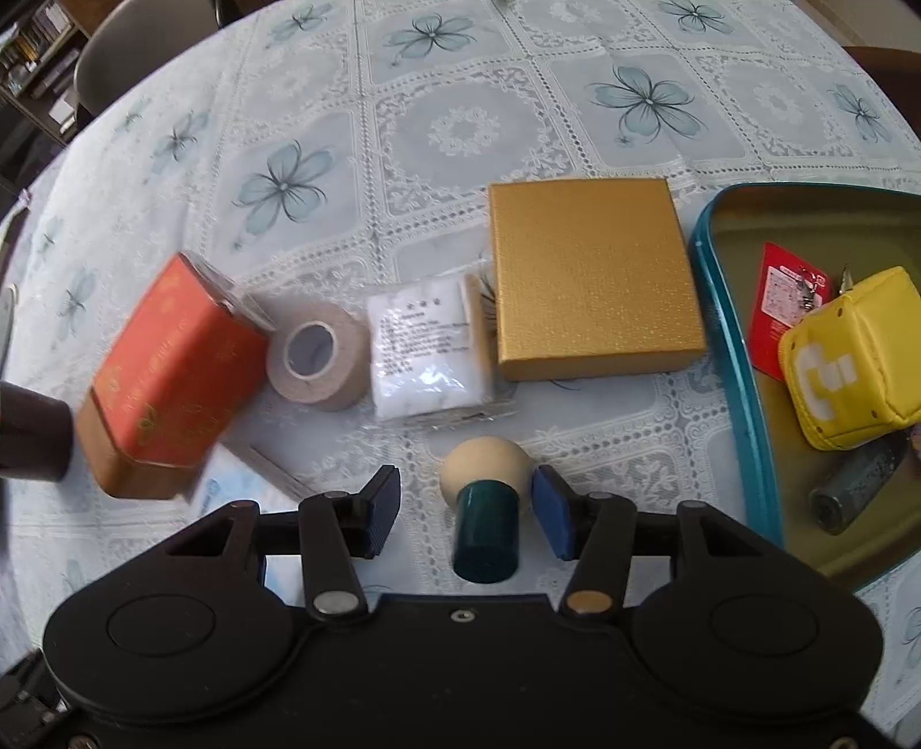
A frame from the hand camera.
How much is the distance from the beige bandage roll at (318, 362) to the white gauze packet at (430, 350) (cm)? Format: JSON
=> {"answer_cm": 5.7}
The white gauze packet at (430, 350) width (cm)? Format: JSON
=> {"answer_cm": 5.1}
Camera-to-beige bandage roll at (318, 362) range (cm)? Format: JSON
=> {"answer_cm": 19.5}
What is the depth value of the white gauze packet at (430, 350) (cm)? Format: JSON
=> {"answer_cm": 18.1}
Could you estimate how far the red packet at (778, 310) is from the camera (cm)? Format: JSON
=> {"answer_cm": 18.6}
